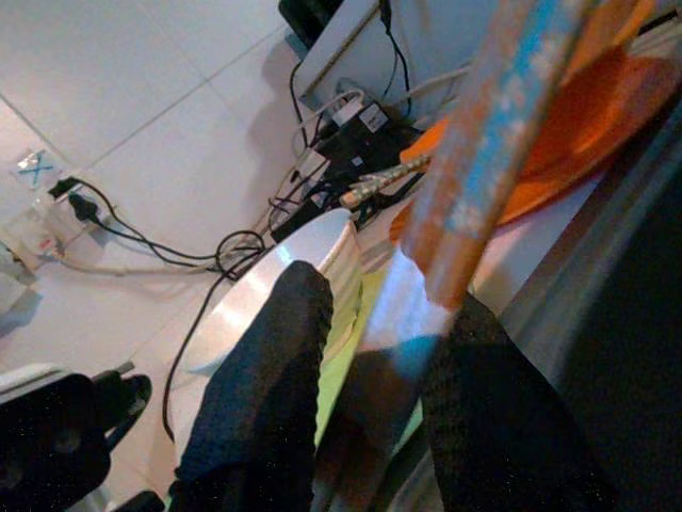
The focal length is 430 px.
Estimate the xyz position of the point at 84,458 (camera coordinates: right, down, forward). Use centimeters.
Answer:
(-8.3, 6.6, 13.8)

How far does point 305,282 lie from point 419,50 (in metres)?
0.564

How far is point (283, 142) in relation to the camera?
2.724ft

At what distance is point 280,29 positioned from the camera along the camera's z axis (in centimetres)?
83.3

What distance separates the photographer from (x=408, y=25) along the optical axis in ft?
1.792

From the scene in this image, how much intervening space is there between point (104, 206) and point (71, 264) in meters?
0.105

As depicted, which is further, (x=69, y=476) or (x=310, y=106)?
(x=310, y=106)

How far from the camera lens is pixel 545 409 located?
0.062 meters

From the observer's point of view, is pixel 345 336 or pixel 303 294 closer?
pixel 303 294

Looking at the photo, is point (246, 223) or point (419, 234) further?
point (246, 223)

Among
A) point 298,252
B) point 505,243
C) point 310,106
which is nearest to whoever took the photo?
point 505,243

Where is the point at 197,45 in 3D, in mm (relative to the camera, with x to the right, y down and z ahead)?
(-261, -378, 773)

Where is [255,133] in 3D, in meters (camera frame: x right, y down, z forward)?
(-0.163, -0.226, 0.811)

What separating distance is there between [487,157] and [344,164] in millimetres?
627

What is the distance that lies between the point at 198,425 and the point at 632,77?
338mm

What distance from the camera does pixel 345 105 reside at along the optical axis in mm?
682

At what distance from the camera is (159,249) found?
28.91 inches

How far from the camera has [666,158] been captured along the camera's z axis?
231 mm

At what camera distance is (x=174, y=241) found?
2.437ft

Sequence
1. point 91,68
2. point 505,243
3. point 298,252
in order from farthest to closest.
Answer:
point 91,68
point 298,252
point 505,243

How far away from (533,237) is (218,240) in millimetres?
619

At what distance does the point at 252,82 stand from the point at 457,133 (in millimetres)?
829

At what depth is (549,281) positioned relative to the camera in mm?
211
